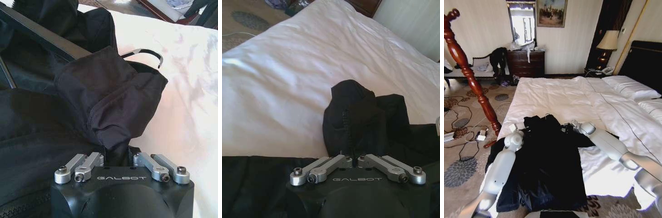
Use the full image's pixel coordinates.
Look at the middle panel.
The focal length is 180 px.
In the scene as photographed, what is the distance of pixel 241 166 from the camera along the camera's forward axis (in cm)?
18.7

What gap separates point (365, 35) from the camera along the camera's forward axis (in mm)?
944

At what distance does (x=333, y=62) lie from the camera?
0.50m

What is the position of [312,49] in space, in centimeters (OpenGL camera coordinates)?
(-5.1, 16.6, -50.6)

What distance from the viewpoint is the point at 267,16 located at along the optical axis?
2130 millimetres

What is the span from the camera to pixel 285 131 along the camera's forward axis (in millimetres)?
273

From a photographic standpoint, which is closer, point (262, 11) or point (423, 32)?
point (262, 11)

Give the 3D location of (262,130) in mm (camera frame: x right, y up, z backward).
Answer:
(-95, -31, -255)

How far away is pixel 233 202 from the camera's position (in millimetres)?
165

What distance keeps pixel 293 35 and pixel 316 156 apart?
0.39m

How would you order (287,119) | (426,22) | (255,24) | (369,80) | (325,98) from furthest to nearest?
1. (426,22)
2. (255,24)
3. (369,80)
4. (325,98)
5. (287,119)

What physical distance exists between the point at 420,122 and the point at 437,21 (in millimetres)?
3277

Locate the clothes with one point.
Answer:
(352,114)

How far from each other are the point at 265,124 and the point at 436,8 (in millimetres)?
3563

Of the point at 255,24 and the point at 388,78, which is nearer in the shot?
the point at 388,78

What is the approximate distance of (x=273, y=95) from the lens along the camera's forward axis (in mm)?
316

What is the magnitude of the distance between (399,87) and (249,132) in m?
0.50

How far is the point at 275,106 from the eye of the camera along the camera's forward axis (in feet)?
0.99
